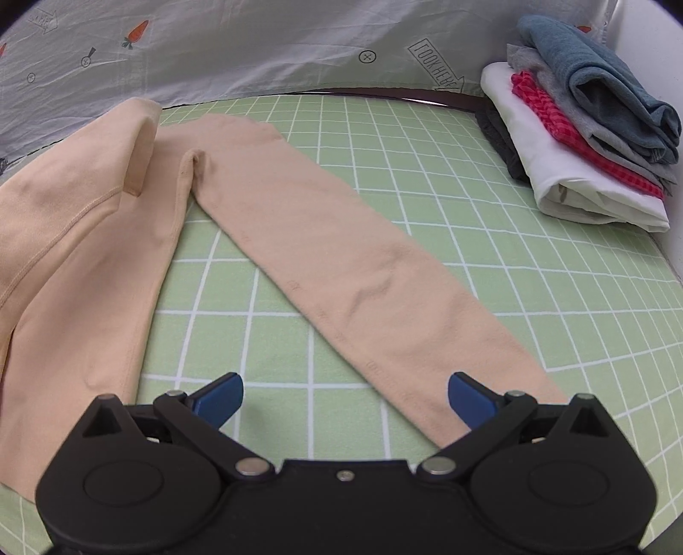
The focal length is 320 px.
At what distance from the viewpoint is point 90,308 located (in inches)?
6.84

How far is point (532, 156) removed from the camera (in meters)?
0.278

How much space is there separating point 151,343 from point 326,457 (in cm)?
12.4

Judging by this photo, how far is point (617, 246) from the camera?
0.932ft

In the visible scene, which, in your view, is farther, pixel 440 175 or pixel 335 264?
pixel 440 175

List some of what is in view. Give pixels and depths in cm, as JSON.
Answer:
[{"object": "leggings", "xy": [324, 252], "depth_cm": 22.1}, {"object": "sheet", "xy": [427, 171], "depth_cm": 31.8}]

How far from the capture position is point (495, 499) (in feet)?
0.140

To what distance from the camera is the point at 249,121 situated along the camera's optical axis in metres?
0.361

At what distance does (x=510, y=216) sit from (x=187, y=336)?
0.300 metres

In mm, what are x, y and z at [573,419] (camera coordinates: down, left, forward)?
(32, -60, 65)

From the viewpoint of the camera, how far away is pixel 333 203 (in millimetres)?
262

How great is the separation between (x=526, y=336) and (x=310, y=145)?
29.8 cm

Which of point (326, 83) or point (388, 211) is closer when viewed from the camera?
point (388, 211)

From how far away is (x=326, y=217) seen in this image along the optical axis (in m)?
0.249

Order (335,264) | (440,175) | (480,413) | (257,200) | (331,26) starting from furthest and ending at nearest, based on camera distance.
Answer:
(331,26), (440,175), (257,200), (335,264), (480,413)

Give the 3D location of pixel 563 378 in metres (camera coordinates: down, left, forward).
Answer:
(0.054, -0.143, 0.174)

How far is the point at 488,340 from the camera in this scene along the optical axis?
184 millimetres

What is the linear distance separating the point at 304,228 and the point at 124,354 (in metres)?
0.157
